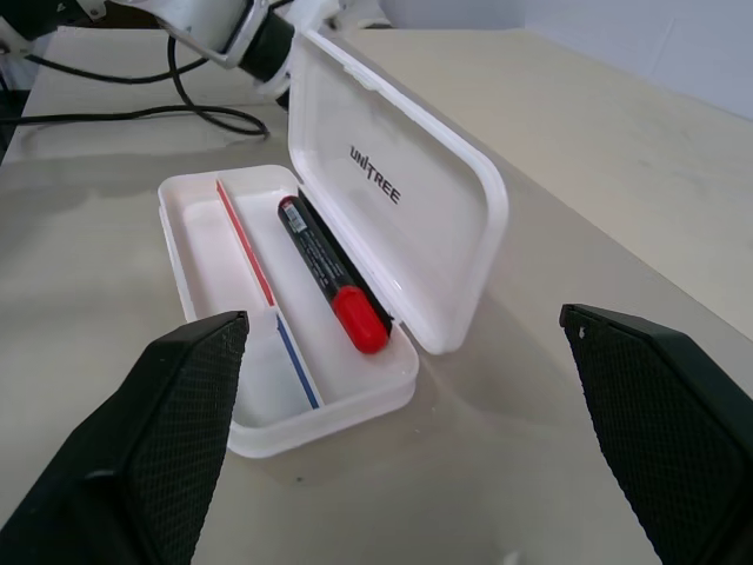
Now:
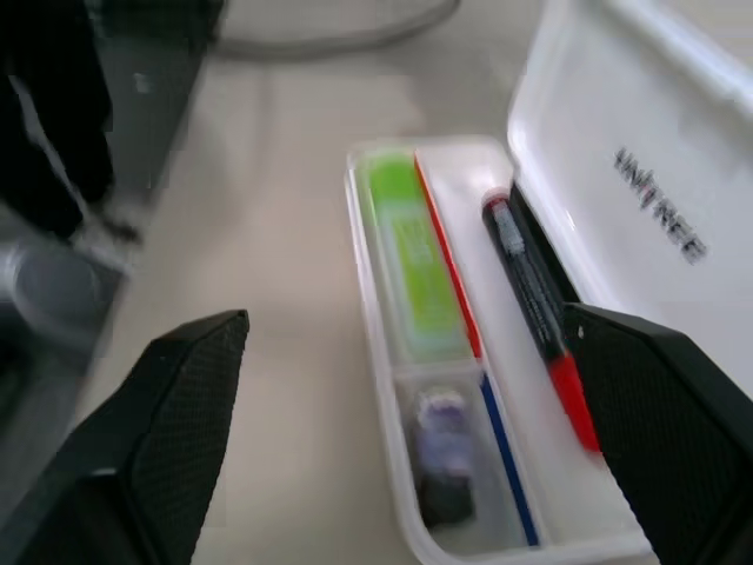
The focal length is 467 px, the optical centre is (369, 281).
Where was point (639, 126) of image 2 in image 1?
[355, 126]
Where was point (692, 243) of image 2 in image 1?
[394, 190]
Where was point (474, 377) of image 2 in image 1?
[271, 321]
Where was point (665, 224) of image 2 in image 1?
[380, 183]
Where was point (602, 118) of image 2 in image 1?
[338, 127]
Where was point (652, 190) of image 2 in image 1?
[369, 164]
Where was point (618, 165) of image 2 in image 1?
[351, 156]
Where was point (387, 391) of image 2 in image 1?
hidden
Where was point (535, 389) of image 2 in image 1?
[323, 323]
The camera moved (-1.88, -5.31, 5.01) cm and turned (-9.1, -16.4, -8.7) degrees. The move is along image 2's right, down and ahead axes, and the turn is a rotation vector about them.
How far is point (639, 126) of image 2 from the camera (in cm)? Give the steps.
Match in image 1: (355, 126)
Lens distortion: small
Corrected for the turn = (355, 126) rotated by (9.1, 16.4, 8.7) degrees = (528, 40)
Parallax in x = 528 - 639 = -111 px
Pixels from centre = 528 - 369 = 159 px
Depth = (focal length · move right - pixels from centre · move ahead) / parallax = (467 · (-1.88) - 159 · 5.01) / (-111) = (-877.96 - 796.59) / (-111) = -1674.55 / (-111) = 15.1 cm
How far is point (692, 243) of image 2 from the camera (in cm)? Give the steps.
Match in image 1: (394, 190)
Lens distortion: small
Corrected for the turn = (394, 190) rotated by (9.1, 16.4, 8.7) degrees = (560, 117)
Parallax in x = 560 - 692 = -132 px
Pixels from centre = 560 - 369 = 191 px
Depth = (focal length · move right - pixels from centre · move ahead) / parallax = (467 · (-1.88) - 191 · 5.01) / (-132) = (-877.96 - 956.91) / (-132) = -1834.87 / (-132) = 13.9 cm
